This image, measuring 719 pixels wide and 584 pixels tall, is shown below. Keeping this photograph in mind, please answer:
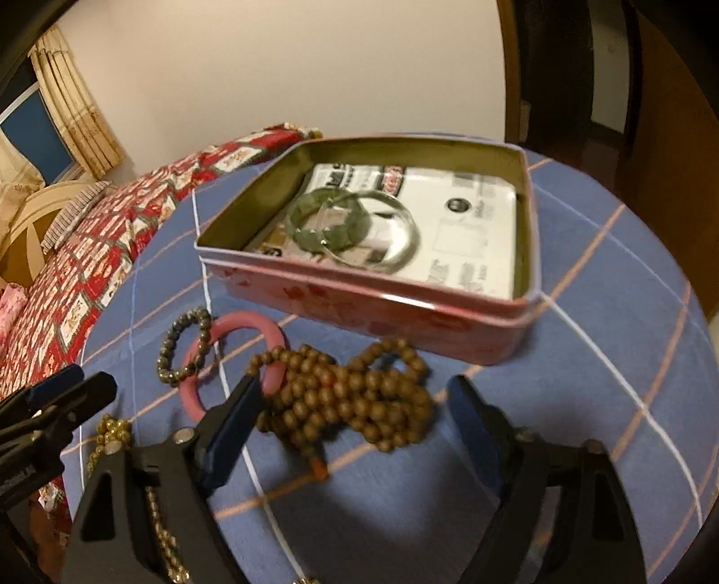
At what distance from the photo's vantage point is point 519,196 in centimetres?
17.0

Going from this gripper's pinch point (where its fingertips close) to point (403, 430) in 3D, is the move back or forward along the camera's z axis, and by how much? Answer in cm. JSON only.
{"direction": "back", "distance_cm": 2.6}

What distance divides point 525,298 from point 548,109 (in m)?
2.760

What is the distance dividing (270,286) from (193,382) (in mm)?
80

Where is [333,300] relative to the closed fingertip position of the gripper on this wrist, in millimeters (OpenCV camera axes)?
(-9, -39, -2)

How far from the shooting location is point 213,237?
0.563 ft

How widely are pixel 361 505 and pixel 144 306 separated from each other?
0.796ft

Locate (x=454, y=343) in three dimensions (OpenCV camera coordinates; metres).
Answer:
(0.045, 0.016, 0.113)

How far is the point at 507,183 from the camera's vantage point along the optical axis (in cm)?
17.5

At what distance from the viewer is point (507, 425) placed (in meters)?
0.070

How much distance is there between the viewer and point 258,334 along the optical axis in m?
0.161

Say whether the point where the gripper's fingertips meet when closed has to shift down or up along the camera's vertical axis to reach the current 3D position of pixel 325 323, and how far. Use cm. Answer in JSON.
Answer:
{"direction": "up", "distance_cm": 2.7}

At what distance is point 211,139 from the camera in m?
1.464

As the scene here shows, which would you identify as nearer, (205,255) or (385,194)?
(205,255)

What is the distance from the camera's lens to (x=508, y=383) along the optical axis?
0.109 metres

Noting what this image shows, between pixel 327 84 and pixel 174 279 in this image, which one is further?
pixel 327 84

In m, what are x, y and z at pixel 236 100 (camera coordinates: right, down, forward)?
(-0.669, -1.205, 1.168)

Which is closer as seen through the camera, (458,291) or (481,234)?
(458,291)

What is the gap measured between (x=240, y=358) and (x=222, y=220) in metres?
0.099

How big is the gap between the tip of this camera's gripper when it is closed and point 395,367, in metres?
0.022

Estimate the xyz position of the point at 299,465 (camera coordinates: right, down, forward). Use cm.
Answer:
(-2.4, 7.3, 11.1)

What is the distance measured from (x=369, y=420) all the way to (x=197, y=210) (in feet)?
0.987

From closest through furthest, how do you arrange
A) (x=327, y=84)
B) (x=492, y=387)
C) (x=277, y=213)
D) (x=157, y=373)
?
(x=492, y=387) → (x=157, y=373) → (x=277, y=213) → (x=327, y=84)

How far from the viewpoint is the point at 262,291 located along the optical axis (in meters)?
0.155

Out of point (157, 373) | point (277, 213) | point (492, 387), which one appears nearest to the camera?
point (492, 387)

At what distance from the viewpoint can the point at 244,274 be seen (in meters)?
0.147

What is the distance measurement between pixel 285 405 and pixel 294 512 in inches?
2.07
